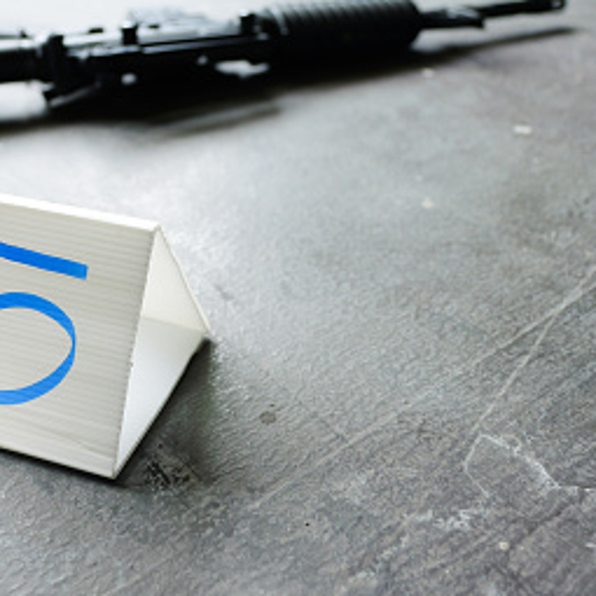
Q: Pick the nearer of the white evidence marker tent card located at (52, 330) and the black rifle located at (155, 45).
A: The white evidence marker tent card.
